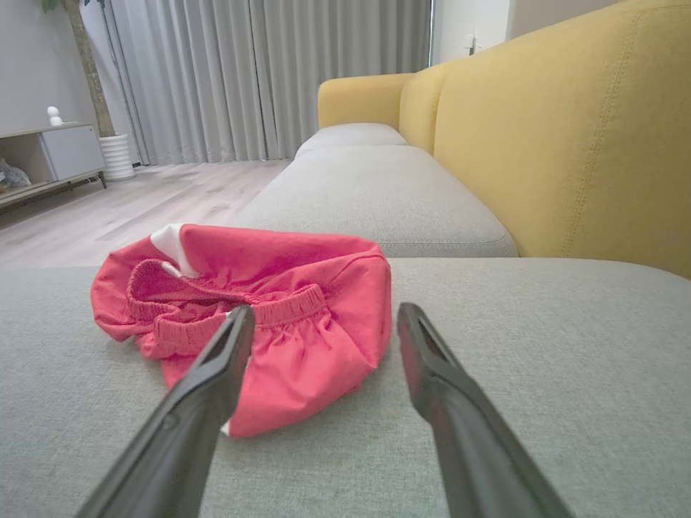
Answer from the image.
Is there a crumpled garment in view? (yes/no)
Yes
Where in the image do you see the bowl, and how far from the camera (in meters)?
I can't tell, because I don't see any bowl.
